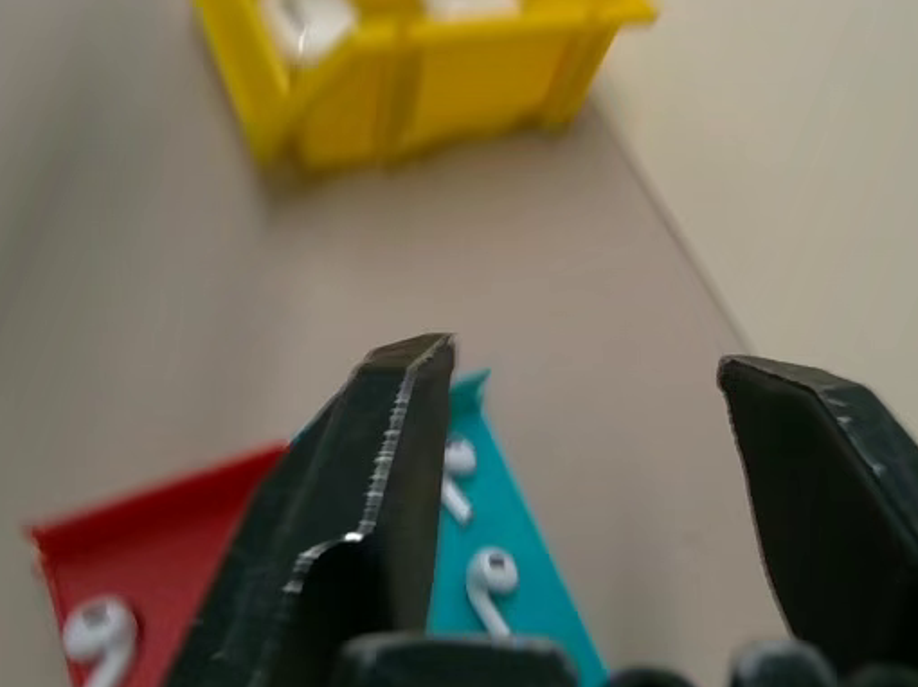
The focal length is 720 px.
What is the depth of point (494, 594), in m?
0.235
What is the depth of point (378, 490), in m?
0.062
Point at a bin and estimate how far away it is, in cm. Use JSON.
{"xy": [404, 72], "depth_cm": 25.8}
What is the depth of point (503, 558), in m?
0.237
